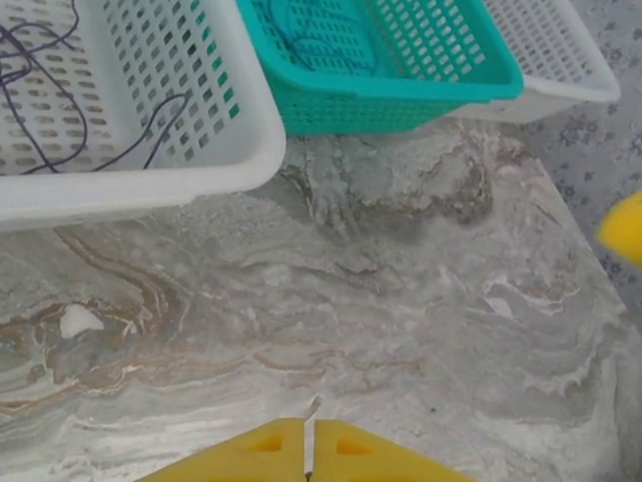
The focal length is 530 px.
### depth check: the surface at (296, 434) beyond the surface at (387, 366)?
no

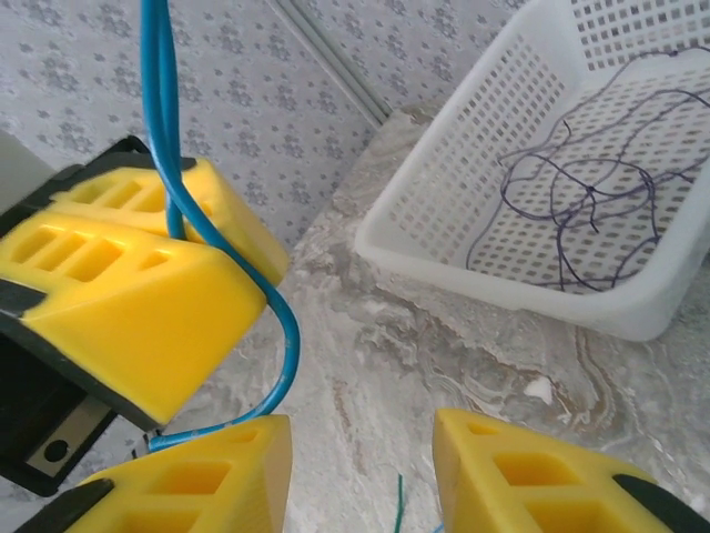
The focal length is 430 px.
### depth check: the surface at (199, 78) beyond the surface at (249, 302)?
yes

